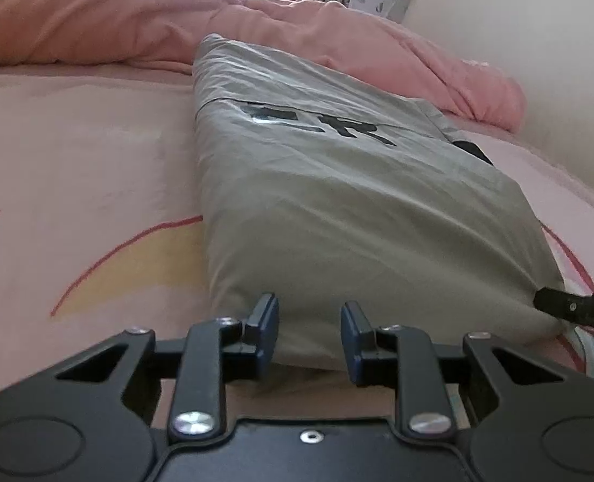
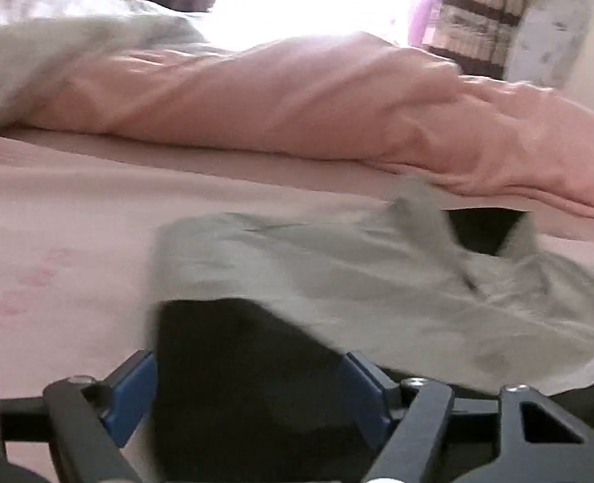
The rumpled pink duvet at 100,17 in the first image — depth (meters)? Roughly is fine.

0.49

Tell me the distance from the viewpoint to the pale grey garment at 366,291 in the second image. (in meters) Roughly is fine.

0.32

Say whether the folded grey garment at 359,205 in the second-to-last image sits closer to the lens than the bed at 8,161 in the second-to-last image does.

Yes.

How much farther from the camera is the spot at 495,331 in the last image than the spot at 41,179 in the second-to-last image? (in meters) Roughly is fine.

0.07

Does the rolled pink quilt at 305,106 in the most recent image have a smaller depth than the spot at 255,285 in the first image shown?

No.

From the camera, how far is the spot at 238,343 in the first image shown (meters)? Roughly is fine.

0.11

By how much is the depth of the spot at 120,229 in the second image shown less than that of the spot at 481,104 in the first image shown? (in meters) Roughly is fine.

0.49

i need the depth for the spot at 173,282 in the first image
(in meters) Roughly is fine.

0.21

